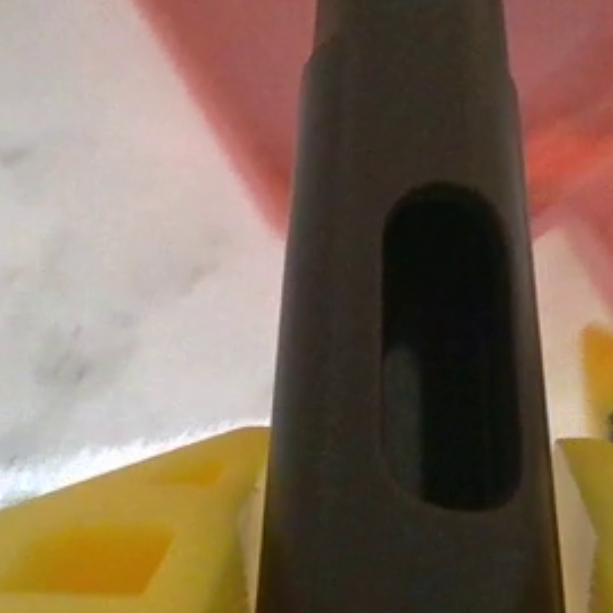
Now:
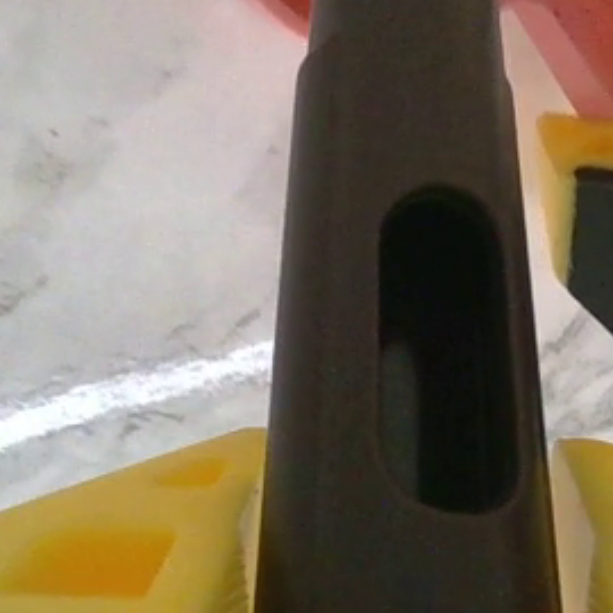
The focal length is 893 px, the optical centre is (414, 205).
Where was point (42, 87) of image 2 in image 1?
[67, 286]
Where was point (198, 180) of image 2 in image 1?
[222, 375]
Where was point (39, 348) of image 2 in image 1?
hidden
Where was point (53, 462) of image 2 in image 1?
out of view
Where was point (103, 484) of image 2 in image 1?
on the gripper
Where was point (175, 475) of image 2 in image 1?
on the gripper
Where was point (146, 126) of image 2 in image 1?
[171, 322]
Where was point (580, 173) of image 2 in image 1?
out of view
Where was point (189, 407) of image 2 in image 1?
hidden
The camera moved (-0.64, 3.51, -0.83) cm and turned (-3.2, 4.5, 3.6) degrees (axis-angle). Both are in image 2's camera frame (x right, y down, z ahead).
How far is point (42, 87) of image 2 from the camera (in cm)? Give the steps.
In image 1: (67, 286)
Lens distortion: small
Without the rotation = (67, 286) rotated by (3.2, -4.5, -3.6) degrees = (-10, 262)
Parallax in y = 262 - 87 = 175 px
Pixels from centre = 262 - 205 = 57 px
Depth = (focal length * move down - pixels from centre * move ahead) / parallax = (893 * 3.51 - 57 * (-0.83)) / 175 = (3134.43 - (-47.31)) / 175 = 3181.74 / 175 = 18.2 cm
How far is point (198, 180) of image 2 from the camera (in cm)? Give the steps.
In image 1: (222, 375)
Lens distortion: small
Without the rotation = (222, 375) rotated by (3.2, -4.5, -3.6) degrees = (159, 341)
Parallax in y = 341 - 180 = 161 px
Pixels from centre = 341 - 205 = 136 px
Depth = (focal length * move down - pixels from centre * move ahead) / parallax = (893 * 3.51 - 136 * (-0.83)) / 161 = (3134.43 - (-112.88)) / 161 = 3247.31 / 161 = 20.2 cm
